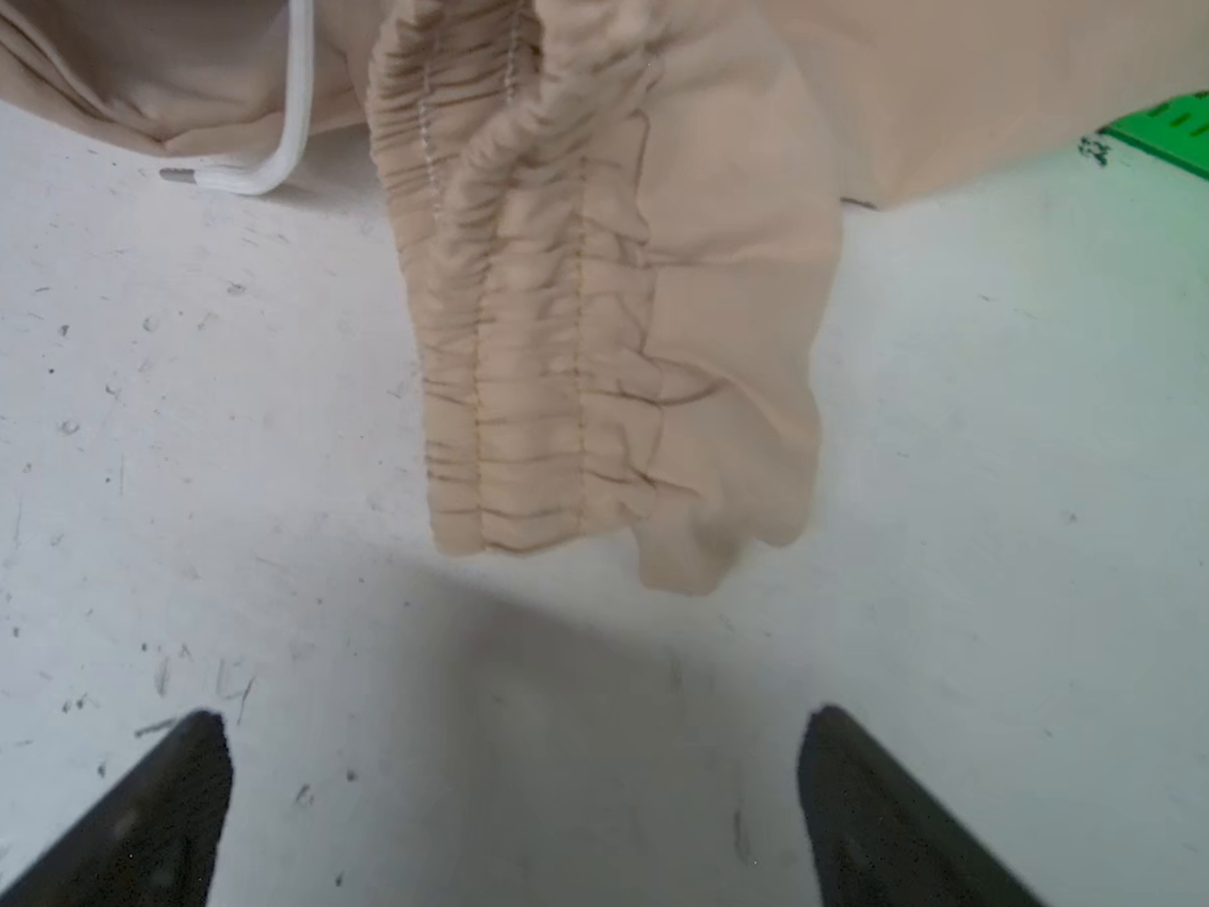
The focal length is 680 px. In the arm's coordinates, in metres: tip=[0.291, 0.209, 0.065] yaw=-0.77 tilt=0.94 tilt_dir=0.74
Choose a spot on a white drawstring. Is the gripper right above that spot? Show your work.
White drawstring: pixel (225, 174)
Where the gripper would land: (488, 733)
Gap right in the picture ≈ -0.076 m
Gap up in the picture ≈ 0.131 m
Picture right, in the arm's axes = (cos(yaw), sin(yaw)) = (cos(-0.77), sin(-0.77)) = (0.718, -0.696)
Picture up, in the arm's axes = (-sin(yaw), cos(yaw)) = (0.696, 0.718)
Move = gap right · picture right + gap up · picture up = -0.076 · (0.718, -0.696) + 0.131 · (0.696, 0.718) = (0.037, 0.147) m
New position = tip + move = (0.291, 0.209) + (0.037, 0.147) = (0.328, 0.356) m
Length of the move = √(0.037² + 0.147²) = 0.152 m
Lined up (within 0.02 m)? 0.152 ≥ 0.02, so no
